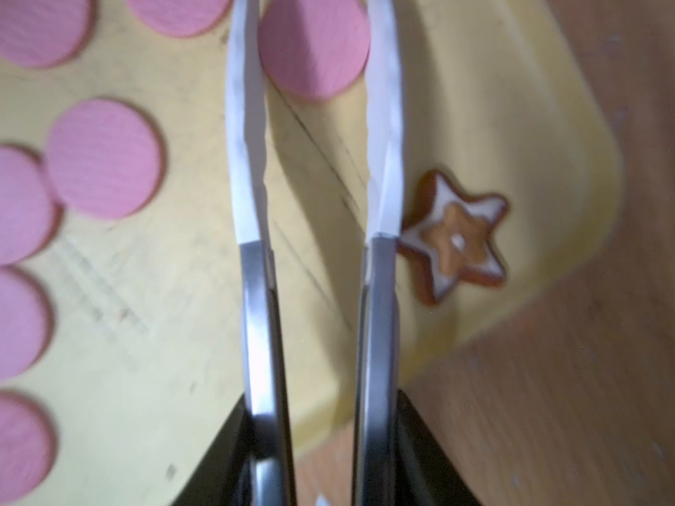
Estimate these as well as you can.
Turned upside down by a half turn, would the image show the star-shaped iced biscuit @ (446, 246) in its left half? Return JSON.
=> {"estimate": "yes"}
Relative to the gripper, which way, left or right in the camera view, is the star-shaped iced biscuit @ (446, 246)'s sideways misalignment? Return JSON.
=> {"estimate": "right"}
